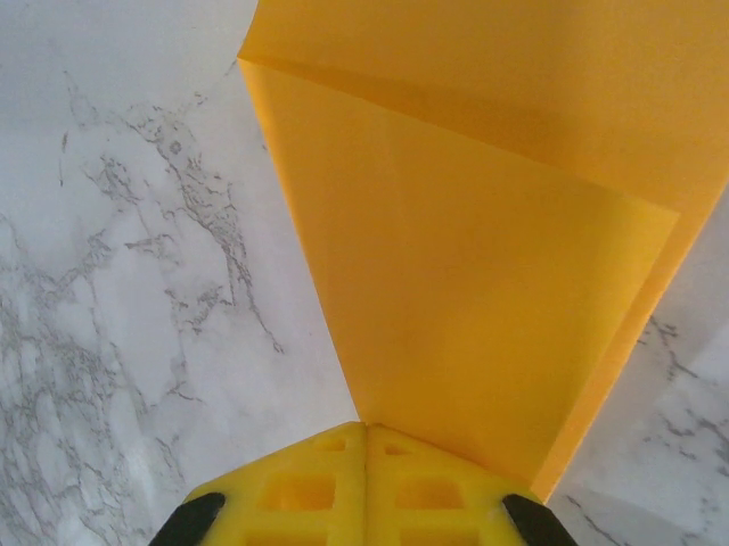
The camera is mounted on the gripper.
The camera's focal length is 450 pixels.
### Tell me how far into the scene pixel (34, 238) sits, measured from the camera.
Pixel (34, 238) sits about 0.199 m away.

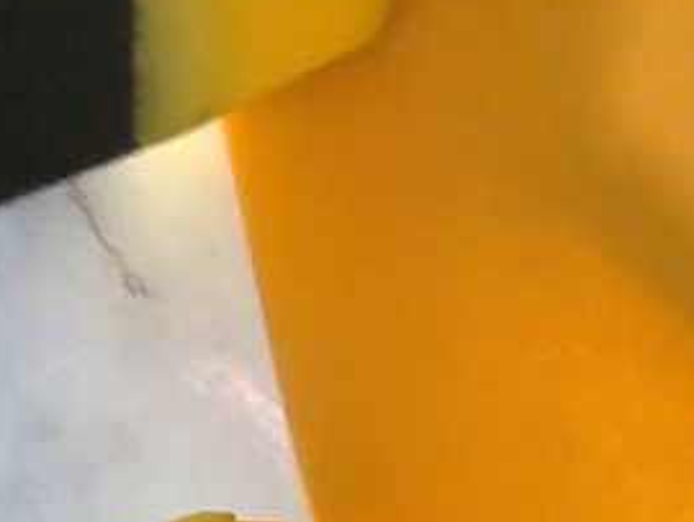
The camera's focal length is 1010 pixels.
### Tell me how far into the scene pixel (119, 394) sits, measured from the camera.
Pixel (119, 394) sits about 0.116 m away.

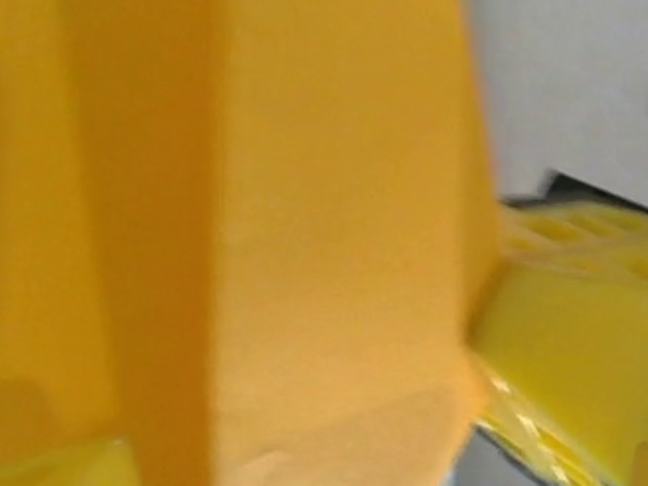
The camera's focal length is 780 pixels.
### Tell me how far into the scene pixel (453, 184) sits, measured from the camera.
Pixel (453, 184) sits about 0.105 m away.

